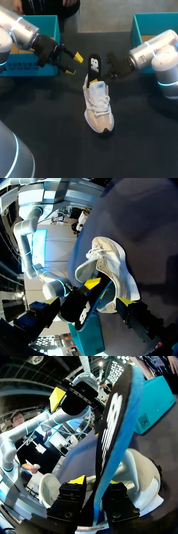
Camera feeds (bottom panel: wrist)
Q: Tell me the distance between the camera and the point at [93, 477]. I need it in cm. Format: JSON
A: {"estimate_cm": 12.0}
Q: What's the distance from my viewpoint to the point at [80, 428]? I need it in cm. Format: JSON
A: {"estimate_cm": 272.3}
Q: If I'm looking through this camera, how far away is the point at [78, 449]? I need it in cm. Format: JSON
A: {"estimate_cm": 69.7}
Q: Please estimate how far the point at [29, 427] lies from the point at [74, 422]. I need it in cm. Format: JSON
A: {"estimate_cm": 266.0}
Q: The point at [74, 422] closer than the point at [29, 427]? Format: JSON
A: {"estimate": false}
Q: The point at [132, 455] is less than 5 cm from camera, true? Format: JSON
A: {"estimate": false}
